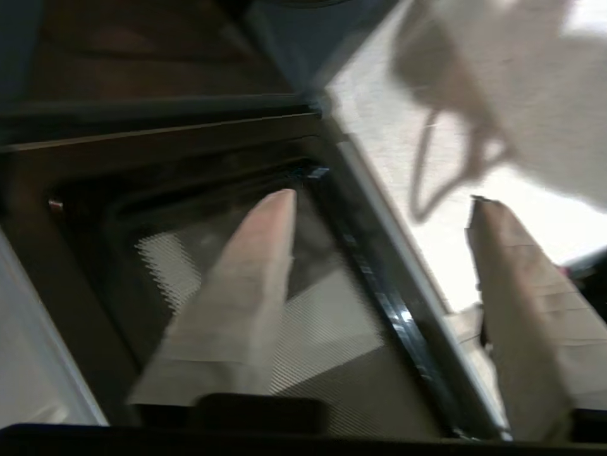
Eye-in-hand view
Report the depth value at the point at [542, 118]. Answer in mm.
272 millimeters
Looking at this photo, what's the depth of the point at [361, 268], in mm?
409 millimeters
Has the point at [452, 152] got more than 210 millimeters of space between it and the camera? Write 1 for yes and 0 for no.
1
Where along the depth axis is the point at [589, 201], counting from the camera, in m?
0.270 meters
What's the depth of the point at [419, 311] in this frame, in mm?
384 millimeters
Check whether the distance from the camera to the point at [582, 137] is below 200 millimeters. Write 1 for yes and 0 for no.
0
